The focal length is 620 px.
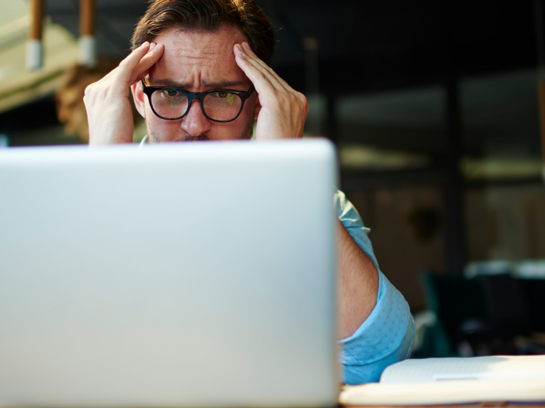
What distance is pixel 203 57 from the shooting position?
1352 millimetres

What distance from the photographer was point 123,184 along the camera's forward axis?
52 cm

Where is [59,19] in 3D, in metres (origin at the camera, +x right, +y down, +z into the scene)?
(-1.97, -1.72, 5.66)

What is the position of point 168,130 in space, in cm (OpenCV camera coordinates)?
(-23, -16, 136)

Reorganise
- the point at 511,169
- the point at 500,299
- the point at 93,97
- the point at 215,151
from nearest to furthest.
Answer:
the point at 215,151 → the point at 93,97 → the point at 500,299 → the point at 511,169

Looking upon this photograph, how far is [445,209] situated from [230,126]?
5918 mm

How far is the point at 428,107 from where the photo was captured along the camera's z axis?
23.1ft

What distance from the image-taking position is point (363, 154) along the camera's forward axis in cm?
722

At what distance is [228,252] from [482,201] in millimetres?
6871

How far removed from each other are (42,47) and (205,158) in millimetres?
2024

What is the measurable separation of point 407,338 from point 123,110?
643 mm

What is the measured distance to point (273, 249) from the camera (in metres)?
0.52

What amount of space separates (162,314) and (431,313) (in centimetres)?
480

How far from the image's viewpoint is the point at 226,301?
522mm

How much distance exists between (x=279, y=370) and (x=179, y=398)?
9 centimetres

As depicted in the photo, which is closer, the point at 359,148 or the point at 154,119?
the point at 154,119

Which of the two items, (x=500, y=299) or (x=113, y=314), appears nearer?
(x=113, y=314)

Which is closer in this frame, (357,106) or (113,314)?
(113,314)

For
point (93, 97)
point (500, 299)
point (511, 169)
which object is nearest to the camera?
point (93, 97)

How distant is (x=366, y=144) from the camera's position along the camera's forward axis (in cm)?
722

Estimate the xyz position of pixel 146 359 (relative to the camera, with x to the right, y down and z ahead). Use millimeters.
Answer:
(-107, 133, 526)

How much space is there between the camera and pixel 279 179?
0.52 meters

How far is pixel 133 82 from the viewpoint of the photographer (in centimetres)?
120
